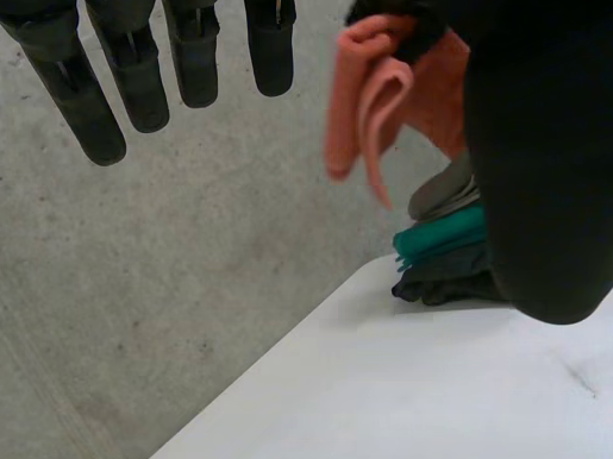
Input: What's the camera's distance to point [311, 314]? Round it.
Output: The camera is 87 centimetres from point [311, 314].
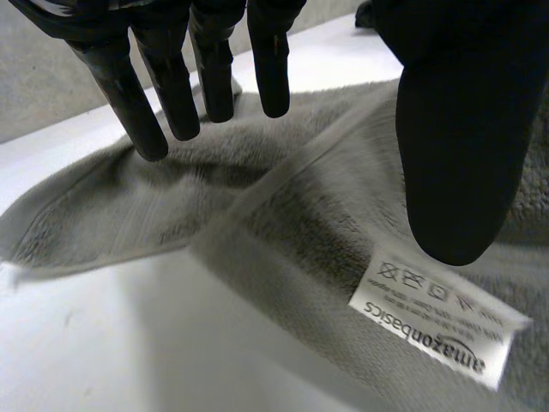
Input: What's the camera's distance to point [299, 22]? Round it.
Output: The camera is 79 centimetres from point [299, 22].
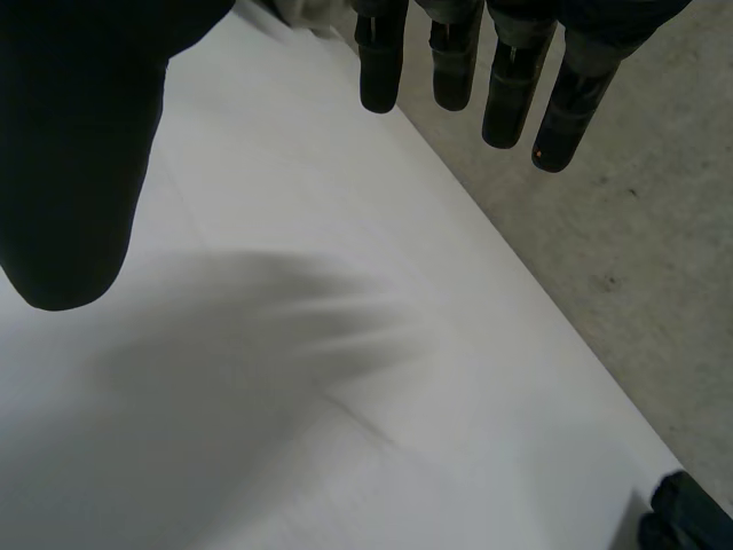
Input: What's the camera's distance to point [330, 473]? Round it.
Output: The camera is 18 centimetres from point [330, 473].
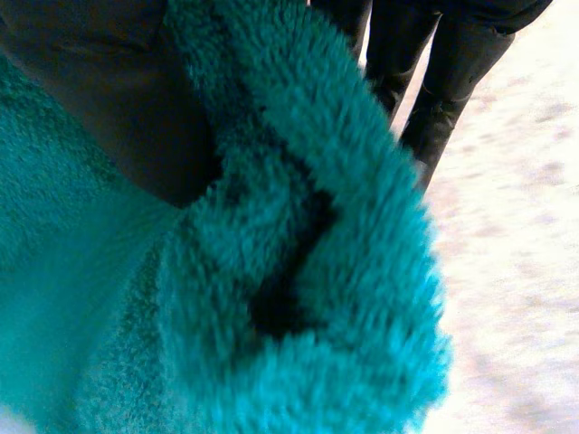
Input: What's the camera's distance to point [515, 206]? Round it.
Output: The camera is 47 centimetres from point [515, 206].
